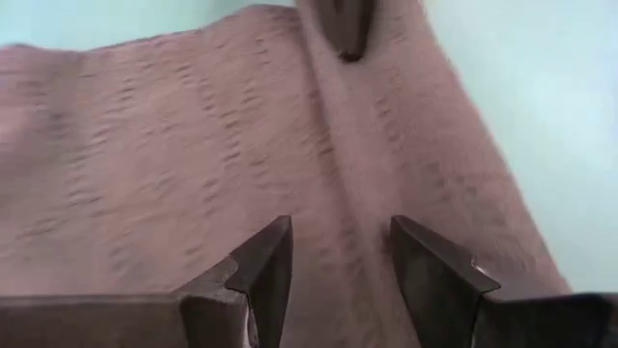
**Of the two, point (x=144, y=162) and point (x=303, y=264), which one is farther back?**
Point (x=144, y=162)

**Distance, point (x=144, y=162) to point (x=439, y=62)?**
135 millimetres

**Work out how far point (x=522, y=131) is from the camera's viewpoint.**
134 millimetres

**which is deeper point (x=439, y=62) or point (x=182, y=48)**
Point (x=182, y=48)

**Checking: how far is point (x=4, y=179) from my camera right now?**
135 millimetres

